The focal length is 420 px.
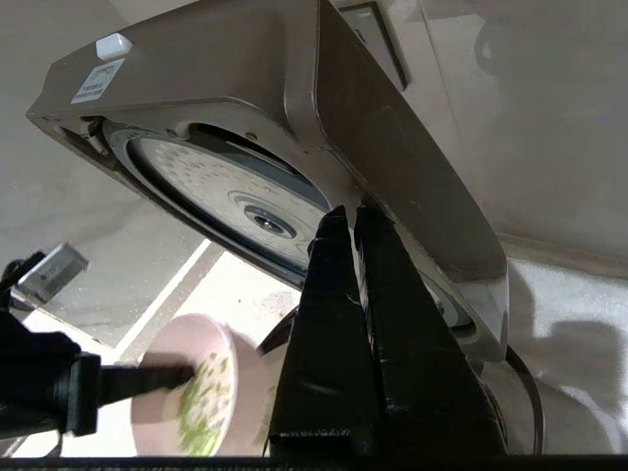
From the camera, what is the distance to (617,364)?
0.39m

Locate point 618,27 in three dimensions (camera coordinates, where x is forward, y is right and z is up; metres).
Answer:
(0.256, 0.191, 0.131)

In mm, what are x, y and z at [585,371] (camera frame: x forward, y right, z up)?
(398, 265, -133)

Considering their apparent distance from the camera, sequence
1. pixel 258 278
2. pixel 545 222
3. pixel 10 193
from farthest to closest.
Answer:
pixel 258 278, pixel 10 193, pixel 545 222

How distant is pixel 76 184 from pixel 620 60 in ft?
2.29

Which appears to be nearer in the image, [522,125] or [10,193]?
[522,125]

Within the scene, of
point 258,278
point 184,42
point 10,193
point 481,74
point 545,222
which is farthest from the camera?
point 258,278

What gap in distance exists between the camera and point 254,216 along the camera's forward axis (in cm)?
27.7

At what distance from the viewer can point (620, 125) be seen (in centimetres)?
31.0

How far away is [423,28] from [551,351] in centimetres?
34.1

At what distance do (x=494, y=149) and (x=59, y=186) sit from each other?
0.62m

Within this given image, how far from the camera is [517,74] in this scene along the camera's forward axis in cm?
32.9

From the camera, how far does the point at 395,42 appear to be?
37.8 centimetres

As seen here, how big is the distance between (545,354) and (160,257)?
0.64m

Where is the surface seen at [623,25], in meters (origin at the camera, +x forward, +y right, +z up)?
(0.254, 0.192, 0.131)

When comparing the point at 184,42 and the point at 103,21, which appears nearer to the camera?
the point at 184,42

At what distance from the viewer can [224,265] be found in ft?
2.69

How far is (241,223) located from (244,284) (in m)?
0.46

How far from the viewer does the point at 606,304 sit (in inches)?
16.63

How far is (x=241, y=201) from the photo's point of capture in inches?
10.12

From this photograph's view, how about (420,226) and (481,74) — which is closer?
(420,226)

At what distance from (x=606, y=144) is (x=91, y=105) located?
36.5cm

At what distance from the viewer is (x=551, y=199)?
42.4 centimetres
